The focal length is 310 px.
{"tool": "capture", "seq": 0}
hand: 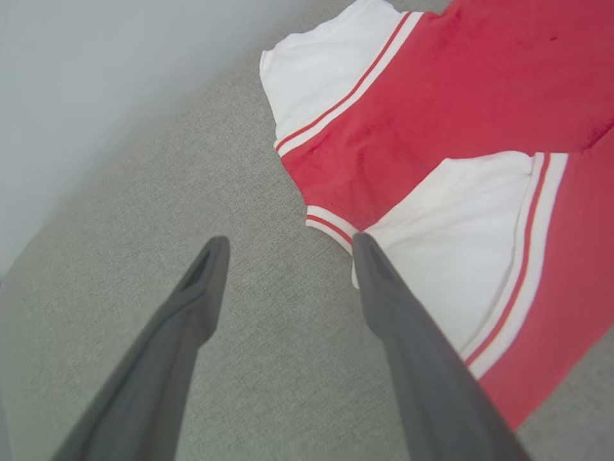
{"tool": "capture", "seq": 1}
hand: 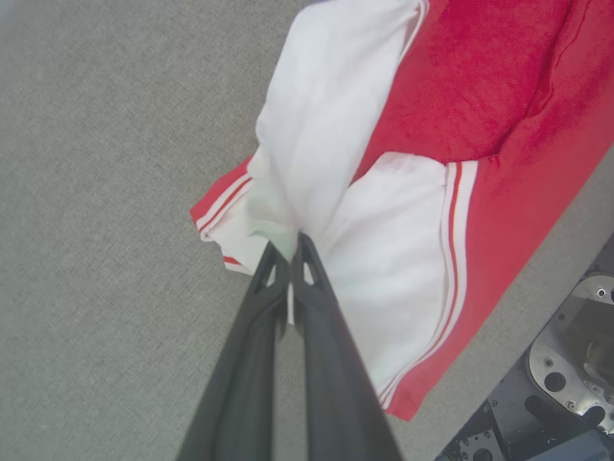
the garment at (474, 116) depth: 21 cm
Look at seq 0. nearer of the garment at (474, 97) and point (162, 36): the garment at (474, 97)
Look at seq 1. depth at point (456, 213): 20 cm
